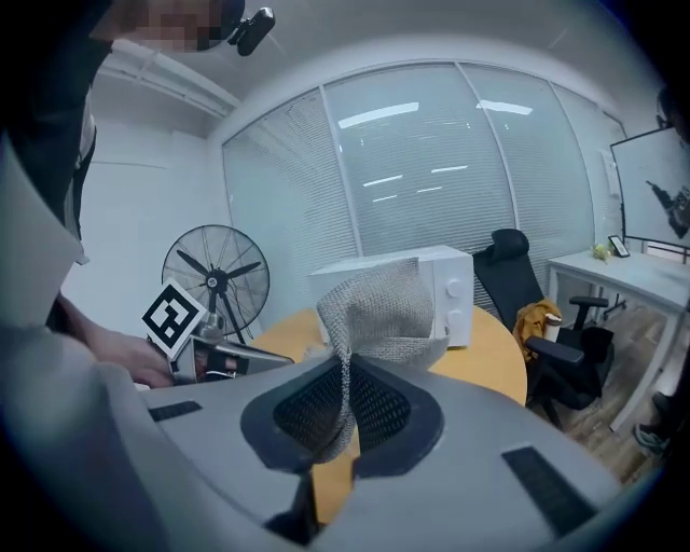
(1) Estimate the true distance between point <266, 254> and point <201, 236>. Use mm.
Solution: Approximately 508 millimeters.
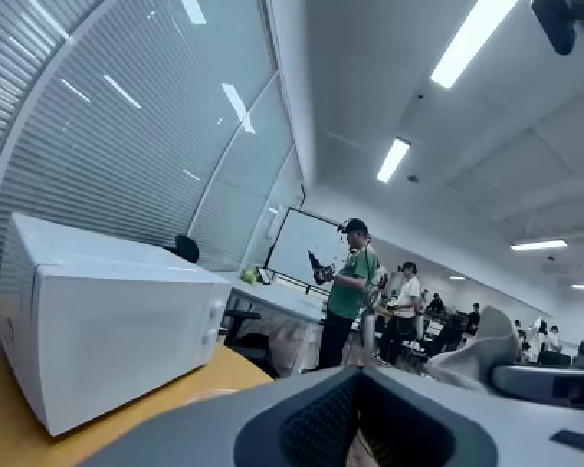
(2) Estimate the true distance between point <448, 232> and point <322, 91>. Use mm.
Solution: Approximately 3563 millimeters.
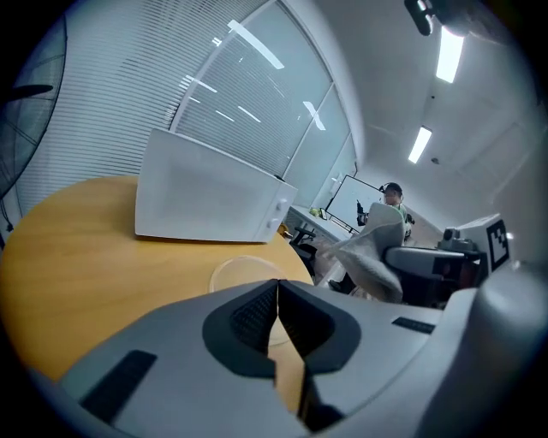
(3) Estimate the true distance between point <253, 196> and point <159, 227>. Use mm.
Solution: Approximately 258 millimeters.
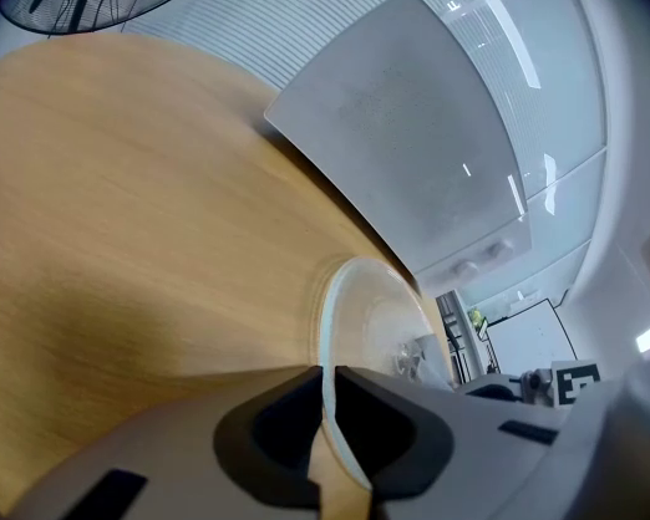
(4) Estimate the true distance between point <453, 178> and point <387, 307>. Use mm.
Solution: Approximately 203 millimeters.
